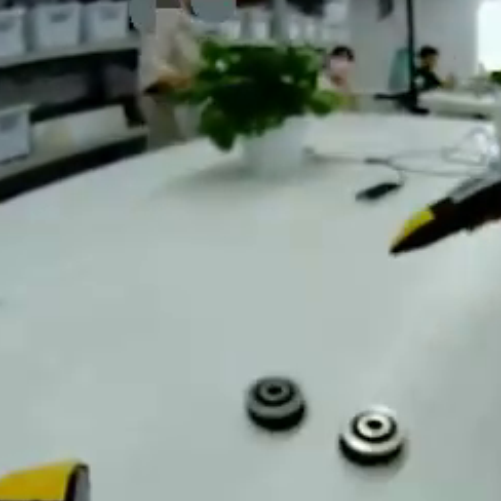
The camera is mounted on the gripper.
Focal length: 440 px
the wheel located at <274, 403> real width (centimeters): 4.1
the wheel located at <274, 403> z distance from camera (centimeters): 29.2
